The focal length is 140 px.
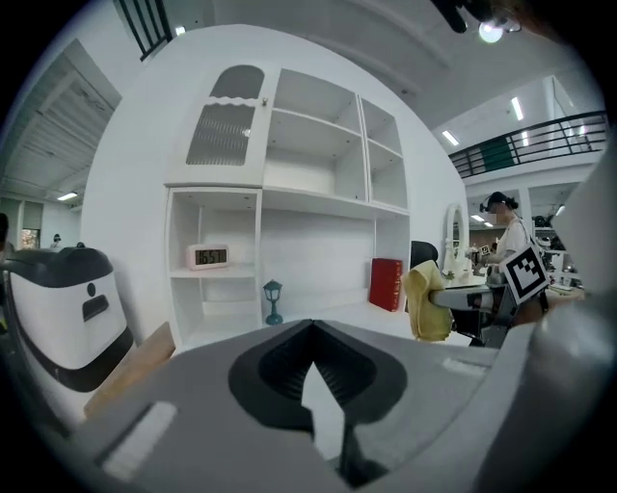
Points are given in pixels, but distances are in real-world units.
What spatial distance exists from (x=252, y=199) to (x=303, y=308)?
0.561 m

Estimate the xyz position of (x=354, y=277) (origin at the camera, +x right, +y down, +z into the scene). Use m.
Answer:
(0.266, 0.179, 0.844)

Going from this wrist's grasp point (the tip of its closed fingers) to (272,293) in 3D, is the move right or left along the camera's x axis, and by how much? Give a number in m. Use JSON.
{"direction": "left", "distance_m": 0.160}

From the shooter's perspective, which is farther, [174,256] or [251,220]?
[251,220]

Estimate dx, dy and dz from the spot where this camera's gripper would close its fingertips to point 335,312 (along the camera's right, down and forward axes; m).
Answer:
(0.121, 0.277, 0.595)

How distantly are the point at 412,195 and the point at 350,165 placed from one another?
26.89 inches

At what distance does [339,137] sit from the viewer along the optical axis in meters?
0.545

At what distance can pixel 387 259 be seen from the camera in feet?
2.428

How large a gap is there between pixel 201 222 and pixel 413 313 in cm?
77.7

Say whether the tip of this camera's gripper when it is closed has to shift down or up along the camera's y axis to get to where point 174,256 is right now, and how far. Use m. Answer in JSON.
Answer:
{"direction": "up", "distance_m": 0.028}

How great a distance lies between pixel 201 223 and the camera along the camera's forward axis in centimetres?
55.6

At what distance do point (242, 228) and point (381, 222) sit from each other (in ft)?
2.521

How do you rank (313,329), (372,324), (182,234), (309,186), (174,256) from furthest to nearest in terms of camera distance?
(309,186)
(372,324)
(182,234)
(174,256)
(313,329)

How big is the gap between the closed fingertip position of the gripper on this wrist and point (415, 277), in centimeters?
20.3

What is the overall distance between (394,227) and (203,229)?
3.136 ft

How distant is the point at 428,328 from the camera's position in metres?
0.188

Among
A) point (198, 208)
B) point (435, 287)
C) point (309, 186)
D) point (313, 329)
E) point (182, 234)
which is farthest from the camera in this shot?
point (309, 186)

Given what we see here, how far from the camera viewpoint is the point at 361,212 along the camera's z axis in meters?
0.673

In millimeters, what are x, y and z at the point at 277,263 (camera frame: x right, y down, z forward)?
(-158, 74, 692)

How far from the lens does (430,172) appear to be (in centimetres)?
107.3

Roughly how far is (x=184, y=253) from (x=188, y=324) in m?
0.251

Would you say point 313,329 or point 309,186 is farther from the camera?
point 309,186

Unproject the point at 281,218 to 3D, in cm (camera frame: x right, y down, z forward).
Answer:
(-13.6, -14.7, 69.2)

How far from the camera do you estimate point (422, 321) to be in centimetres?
19.7

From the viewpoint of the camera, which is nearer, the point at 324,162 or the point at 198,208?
the point at 198,208

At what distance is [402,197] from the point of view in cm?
66.4

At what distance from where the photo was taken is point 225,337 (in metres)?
0.431
